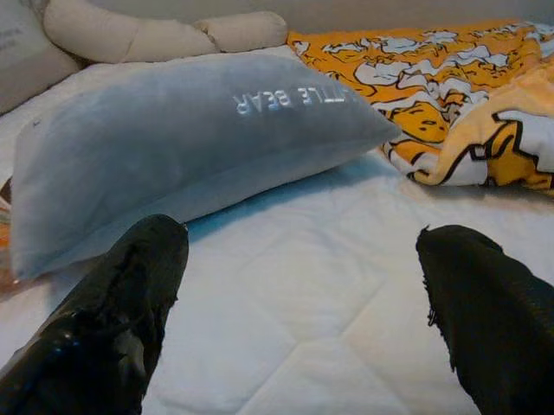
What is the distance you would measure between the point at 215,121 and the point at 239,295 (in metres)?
0.157

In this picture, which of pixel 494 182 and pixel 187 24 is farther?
pixel 187 24

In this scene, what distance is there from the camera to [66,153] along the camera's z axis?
286 millimetres

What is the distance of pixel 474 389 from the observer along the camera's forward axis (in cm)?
7.7

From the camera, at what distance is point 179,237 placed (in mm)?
96

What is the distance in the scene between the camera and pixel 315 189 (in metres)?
0.417

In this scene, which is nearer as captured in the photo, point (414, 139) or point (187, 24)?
point (414, 139)

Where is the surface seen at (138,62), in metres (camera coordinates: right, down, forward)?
(-0.414, -0.431, 1.072)

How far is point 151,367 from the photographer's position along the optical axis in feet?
0.237

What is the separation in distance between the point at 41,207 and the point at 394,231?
1.025 ft

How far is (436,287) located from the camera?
3.71 inches

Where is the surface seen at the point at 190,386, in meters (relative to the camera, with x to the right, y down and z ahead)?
(-0.062, 0.133, 0.258)

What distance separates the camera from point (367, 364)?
0.263 m

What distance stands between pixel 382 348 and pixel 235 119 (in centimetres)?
23.2

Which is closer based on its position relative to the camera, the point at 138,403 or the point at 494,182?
the point at 138,403

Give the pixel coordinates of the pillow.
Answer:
(190,138)

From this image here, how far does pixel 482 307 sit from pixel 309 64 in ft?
2.924

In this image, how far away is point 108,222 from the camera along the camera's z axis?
0.962 ft
